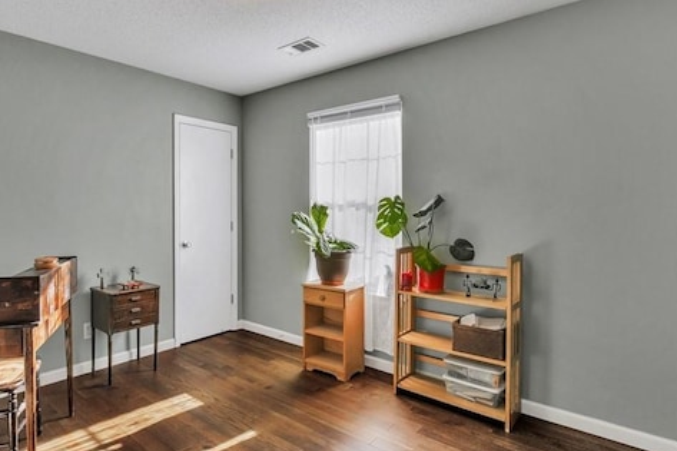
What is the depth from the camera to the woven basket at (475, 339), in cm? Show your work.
Edges: (451, 338), (505, 345)
Physical size across the view ~ 34.6 cm
Size in pixels = sqrt((505 - 451)**2 + (345 - 338)**2) = 54 px
Focal length ~ 410 px
Distance from the camera = focal length * physical size / size in pixels = 410 * 34.6 / 54 = 262.7 cm
